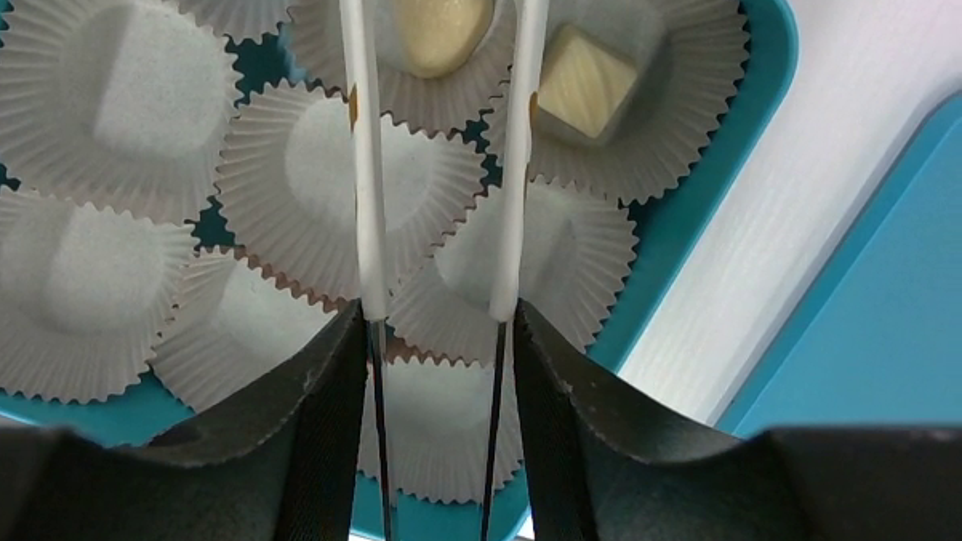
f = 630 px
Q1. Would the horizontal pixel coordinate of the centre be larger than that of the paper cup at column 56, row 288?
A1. yes

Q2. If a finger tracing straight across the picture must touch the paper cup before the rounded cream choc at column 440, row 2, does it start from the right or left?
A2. left

